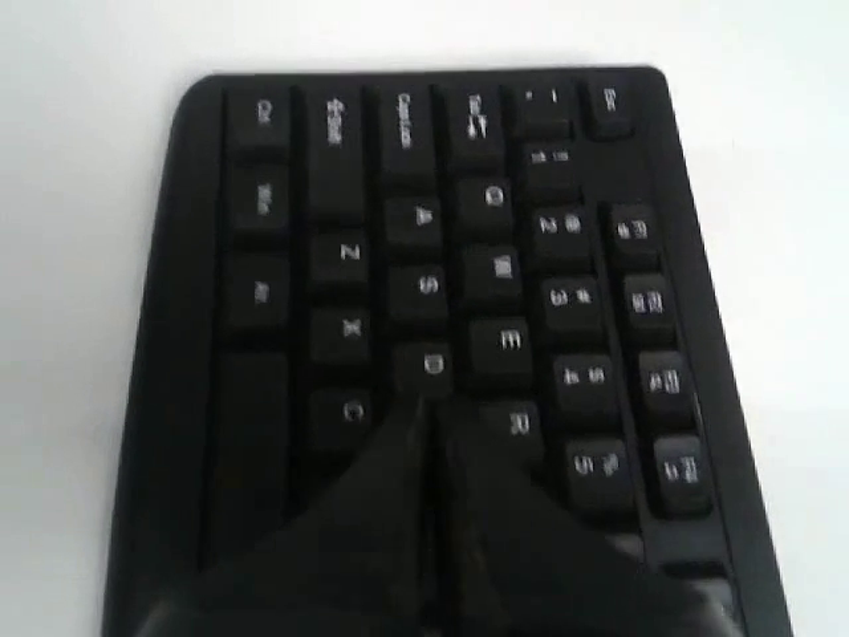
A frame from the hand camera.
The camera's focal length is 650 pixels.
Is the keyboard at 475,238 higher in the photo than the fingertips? Yes.
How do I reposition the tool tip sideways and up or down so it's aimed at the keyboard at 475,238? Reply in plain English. 0.012 meters right and 0.028 meters up in the gripper's frame.
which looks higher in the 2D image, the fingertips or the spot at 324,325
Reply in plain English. In the 2D image, the spot at 324,325 appears higher than the fingertips.
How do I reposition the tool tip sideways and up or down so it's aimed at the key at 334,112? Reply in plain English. 0.024 meters left and 0.057 meters up in the gripper's frame.
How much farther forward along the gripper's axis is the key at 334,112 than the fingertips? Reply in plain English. The key at 334,112 is 0.079 meters ahead.
